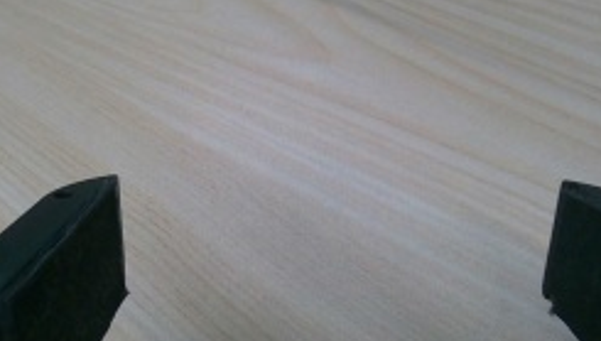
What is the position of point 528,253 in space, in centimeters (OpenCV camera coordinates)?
(5.6, 2.0, 13.3)

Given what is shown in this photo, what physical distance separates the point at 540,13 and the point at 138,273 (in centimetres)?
15.5

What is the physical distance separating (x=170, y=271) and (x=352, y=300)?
0.047 m

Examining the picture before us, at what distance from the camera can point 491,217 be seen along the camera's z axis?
0.139 metres

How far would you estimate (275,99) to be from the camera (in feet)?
0.554

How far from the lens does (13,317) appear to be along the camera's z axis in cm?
6.1

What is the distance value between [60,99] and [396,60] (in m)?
0.113

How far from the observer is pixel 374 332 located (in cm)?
12.4

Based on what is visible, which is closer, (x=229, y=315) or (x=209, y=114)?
(x=229, y=315)

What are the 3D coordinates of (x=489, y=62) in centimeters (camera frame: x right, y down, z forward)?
(6.0, -3.5, 17.2)

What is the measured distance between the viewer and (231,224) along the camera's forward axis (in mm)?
143

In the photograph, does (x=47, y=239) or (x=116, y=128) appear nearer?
(x=47, y=239)

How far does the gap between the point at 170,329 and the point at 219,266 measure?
20 millimetres

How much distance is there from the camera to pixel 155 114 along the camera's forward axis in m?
0.169

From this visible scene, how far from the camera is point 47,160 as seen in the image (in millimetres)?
160

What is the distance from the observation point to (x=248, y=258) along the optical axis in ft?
0.449

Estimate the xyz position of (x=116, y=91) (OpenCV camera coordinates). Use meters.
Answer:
(-0.062, -0.026, 0.176)

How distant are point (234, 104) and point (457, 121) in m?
0.068

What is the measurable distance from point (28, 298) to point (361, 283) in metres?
0.084

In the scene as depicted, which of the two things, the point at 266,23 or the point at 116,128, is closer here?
the point at 116,128

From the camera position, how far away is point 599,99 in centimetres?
16.0

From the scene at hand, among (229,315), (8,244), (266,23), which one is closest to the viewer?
(8,244)

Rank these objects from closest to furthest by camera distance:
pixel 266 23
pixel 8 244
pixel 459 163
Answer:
pixel 8 244 < pixel 459 163 < pixel 266 23
